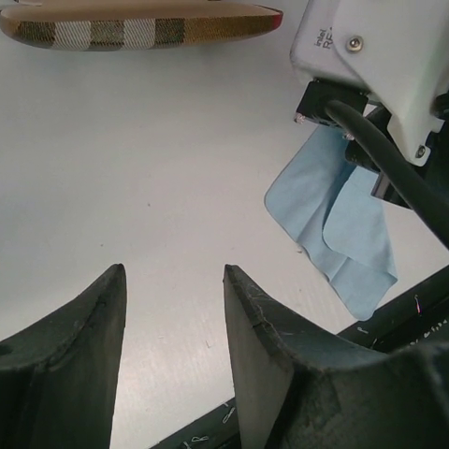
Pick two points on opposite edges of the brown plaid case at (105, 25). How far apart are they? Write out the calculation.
Real span ≈ 14.9 cm
Edge pixels: (1, 27), (280, 22)
Span in the image = √((280 − 1)² + (27 − 22)²) = 279 px
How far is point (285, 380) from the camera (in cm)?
6.2
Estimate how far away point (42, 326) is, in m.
0.089
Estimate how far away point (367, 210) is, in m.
0.321
